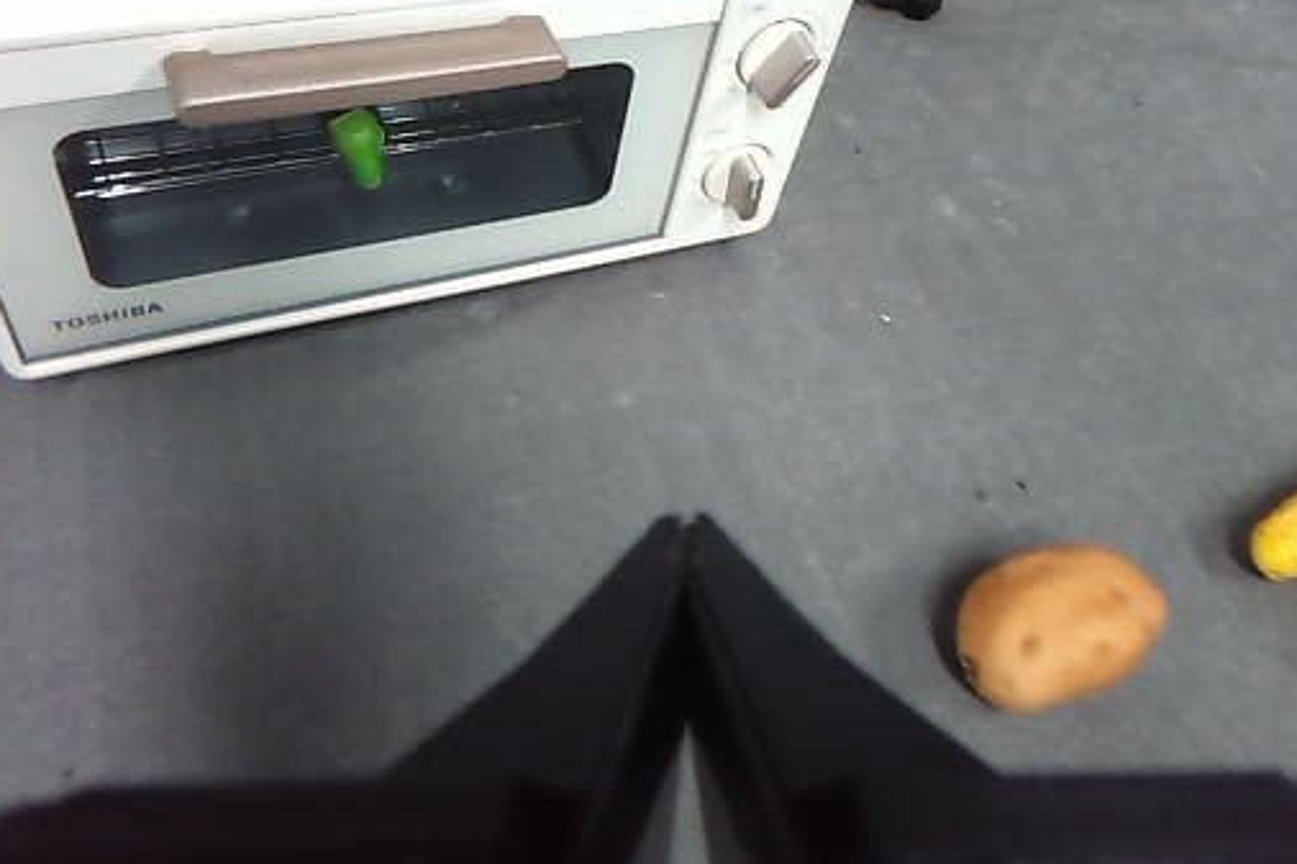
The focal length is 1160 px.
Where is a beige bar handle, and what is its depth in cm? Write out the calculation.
Position in the image: (362, 75)
Edge pixels: (169, 92), (559, 50)
Size in the image = sqrt((559 - 169)^2 + (92 - 50)^2) = 392 px
Real size: about 13.2 cm
Distance from the camera = focal length * real size / size in the image = 1160 * 13.2 / 392 = 39.1 cm
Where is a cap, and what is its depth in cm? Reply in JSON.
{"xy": [360, 147], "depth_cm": 47.5}
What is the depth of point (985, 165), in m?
0.735
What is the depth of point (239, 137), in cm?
44.2
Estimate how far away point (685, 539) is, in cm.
12.6
